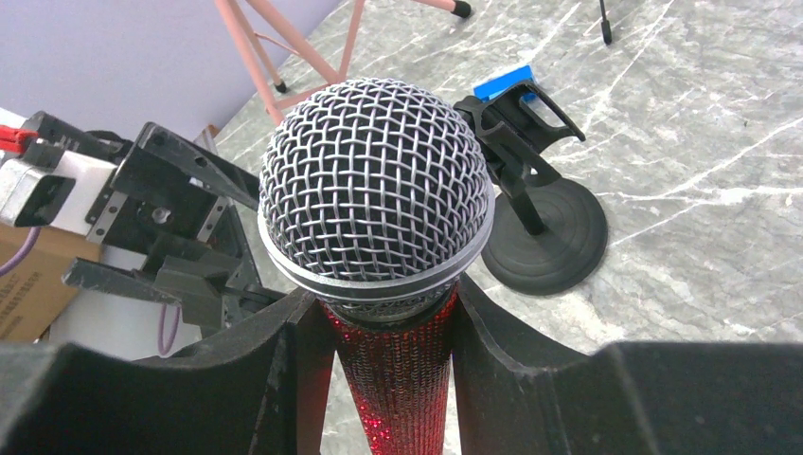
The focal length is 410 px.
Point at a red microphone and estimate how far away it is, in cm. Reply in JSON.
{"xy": [377, 189], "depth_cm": 7.7}
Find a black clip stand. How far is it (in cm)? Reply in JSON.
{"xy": [547, 242], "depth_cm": 36.1}
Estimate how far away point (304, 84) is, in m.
0.734
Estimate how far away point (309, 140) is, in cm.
8.0
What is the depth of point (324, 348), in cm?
12.0
